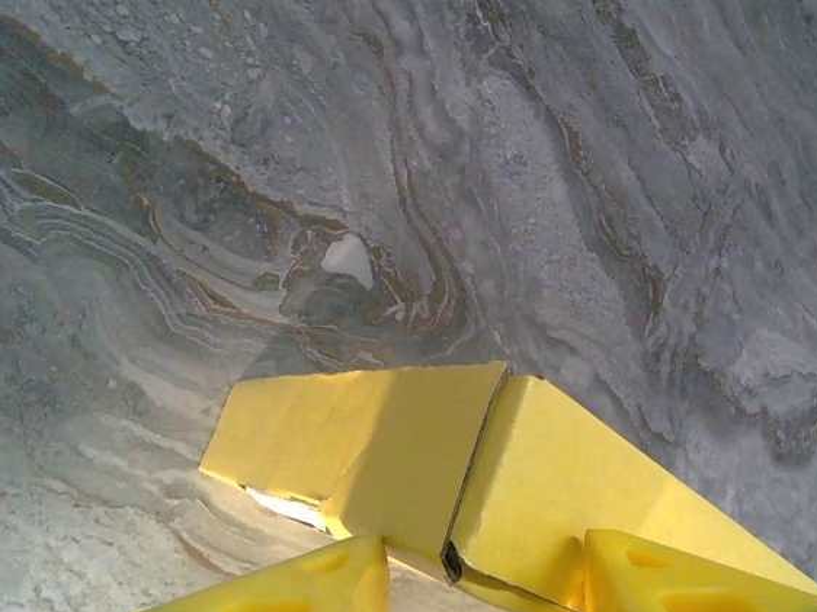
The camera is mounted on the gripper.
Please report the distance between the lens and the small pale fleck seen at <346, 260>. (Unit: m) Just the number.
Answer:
0.216
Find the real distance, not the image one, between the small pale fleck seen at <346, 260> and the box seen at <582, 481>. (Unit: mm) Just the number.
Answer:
147
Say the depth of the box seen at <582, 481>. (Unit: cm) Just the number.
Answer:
9.7
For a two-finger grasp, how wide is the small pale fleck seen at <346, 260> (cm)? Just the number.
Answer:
1.6
